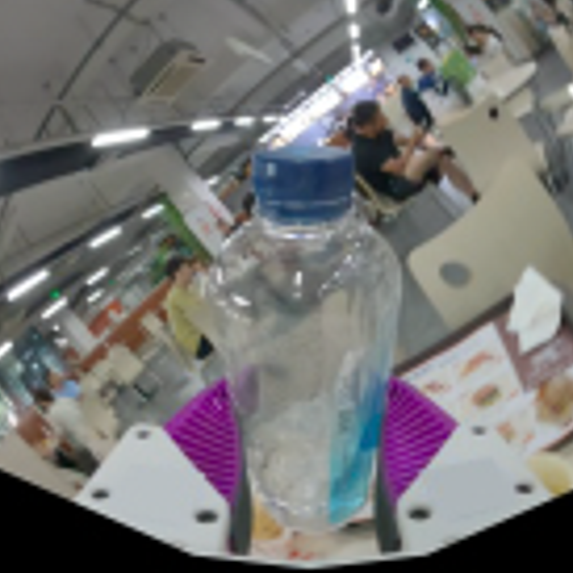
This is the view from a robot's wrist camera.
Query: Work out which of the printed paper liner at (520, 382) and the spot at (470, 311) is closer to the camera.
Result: Pretty sure it's the printed paper liner at (520, 382).
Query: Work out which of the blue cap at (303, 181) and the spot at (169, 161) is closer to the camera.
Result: Pretty sure it's the blue cap at (303, 181).
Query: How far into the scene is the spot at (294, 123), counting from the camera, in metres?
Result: Its depth is about 7.132 metres.
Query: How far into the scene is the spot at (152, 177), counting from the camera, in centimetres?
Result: Roughly 700.6 centimetres.
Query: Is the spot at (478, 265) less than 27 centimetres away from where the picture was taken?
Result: no
